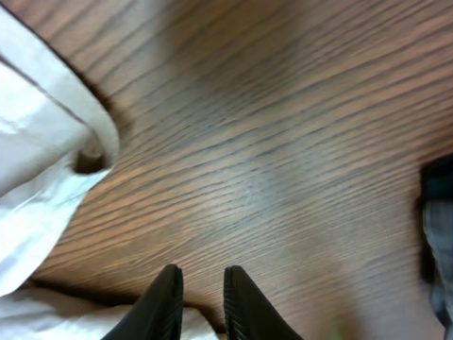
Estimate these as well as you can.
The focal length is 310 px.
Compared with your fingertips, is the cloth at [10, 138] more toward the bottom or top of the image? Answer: The cloth at [10, 138] is closer to the top edge than the fingertips.
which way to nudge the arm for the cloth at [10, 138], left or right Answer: Left, judging by the image.
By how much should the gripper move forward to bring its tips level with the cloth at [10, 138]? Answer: Around 0.109 m to go.
